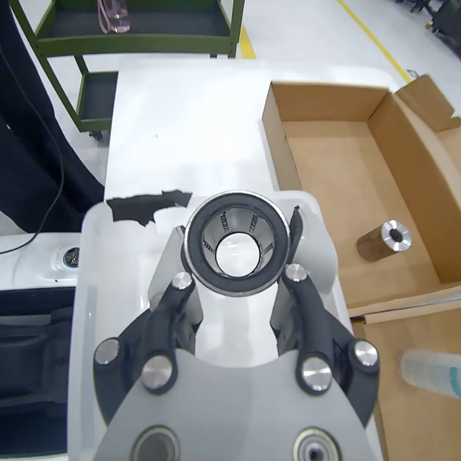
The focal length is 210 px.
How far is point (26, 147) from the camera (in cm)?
48.6
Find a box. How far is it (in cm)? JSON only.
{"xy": [375, 155], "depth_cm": 35.0}
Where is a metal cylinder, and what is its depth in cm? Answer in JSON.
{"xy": [390, 239], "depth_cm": 23.5}
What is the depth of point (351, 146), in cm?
35.2
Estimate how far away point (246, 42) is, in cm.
158.2
